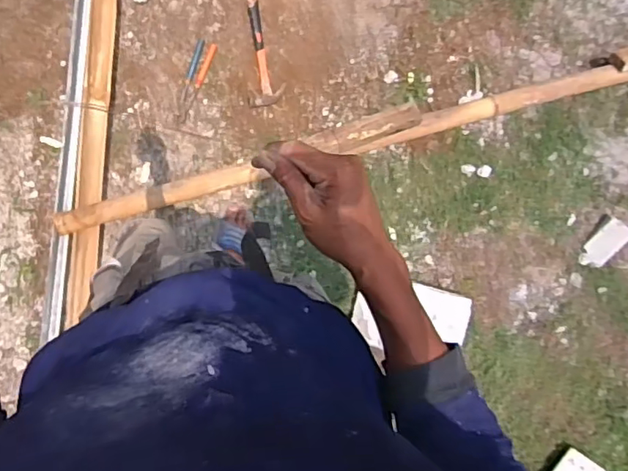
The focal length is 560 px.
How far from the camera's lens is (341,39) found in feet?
4.963

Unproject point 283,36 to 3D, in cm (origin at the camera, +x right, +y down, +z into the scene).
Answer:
(-8.4, -52.8, 144.9)

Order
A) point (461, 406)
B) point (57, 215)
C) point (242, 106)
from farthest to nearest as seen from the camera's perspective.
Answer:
1. point (242, 106)
2. point (57, 215)
3. point (461, 406)

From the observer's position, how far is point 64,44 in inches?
52.66

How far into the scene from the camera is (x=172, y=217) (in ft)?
4.858

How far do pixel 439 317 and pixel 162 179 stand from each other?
2.680ft

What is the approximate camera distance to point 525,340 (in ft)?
5.431

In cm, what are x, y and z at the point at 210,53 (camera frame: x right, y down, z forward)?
(-26.8, -46.8, 139.6)

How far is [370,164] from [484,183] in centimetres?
32.8

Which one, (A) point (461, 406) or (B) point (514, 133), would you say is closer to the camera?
(A) point (461, 406)

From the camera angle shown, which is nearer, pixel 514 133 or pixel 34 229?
pixel 34 229

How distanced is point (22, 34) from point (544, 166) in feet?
4.748

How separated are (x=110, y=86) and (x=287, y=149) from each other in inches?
40.73

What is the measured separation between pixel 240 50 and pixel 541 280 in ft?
3.465

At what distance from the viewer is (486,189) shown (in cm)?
163.5

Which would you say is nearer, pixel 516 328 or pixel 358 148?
pixel 358 148

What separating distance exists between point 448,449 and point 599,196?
143.2 cm

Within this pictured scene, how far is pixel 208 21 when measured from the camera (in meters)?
1.386

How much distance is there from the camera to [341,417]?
0.350m

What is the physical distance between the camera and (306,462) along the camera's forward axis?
29.9 centimetres

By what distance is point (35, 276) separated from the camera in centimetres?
139.3

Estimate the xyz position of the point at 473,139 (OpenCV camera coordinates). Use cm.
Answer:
(44.9, -27.8, 162.7)

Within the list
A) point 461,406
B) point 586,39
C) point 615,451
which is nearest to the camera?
point 461,406
